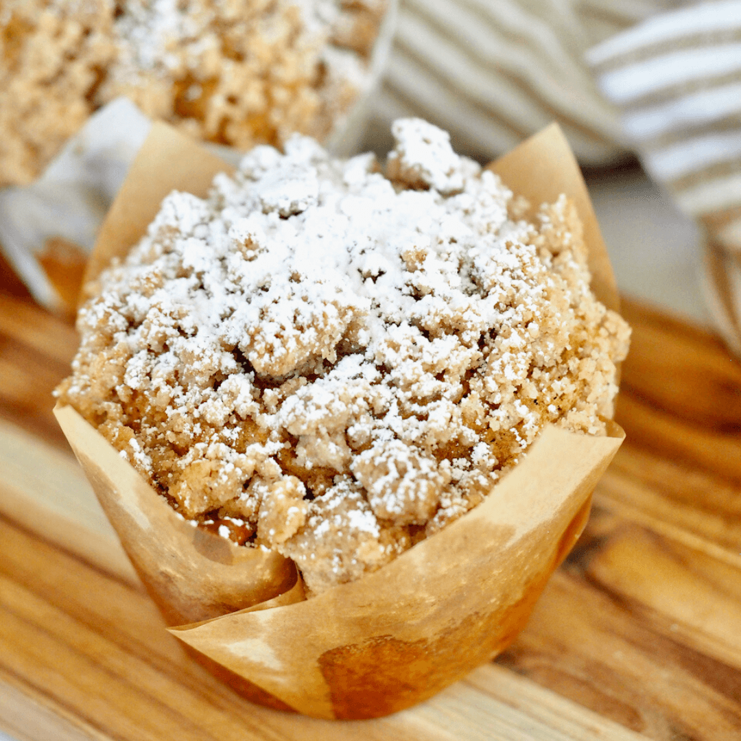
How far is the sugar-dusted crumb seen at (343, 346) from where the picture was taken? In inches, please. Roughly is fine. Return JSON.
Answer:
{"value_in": 7}
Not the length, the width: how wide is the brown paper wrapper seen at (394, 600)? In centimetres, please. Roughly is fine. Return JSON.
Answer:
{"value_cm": 8}
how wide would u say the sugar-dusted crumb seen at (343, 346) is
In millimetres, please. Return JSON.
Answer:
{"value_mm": 80}
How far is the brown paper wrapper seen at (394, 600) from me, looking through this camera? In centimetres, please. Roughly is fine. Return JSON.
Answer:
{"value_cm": 16}
